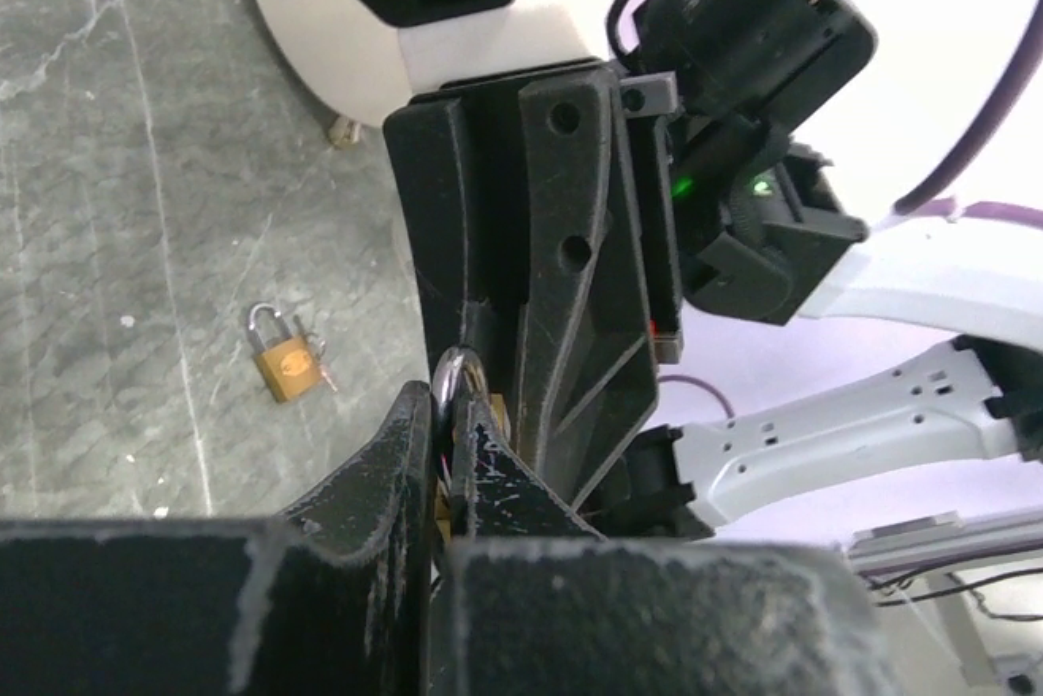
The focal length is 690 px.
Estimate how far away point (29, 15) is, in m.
0.353
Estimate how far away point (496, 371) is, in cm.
18.0
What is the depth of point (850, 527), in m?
0.753
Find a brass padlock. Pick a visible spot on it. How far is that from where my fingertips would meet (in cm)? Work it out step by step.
Where the fingertips would meet: at (455, 400), depth ≈ 14.9 cm
Brass padlock: at (281, 354), depth ≈ 39.6 cm
Forward = object depth − fingertip depth = 39.6 − 14.9 = 24.7 cm
Right of the fingertips ≈ -11.1 cm
Down from the fingertips ≈ 0.3 cm
Straight-line distance = √(forward² + right² + down²) = √(24.7² + (-11.1)² + 0.3²) = 27.1 cm
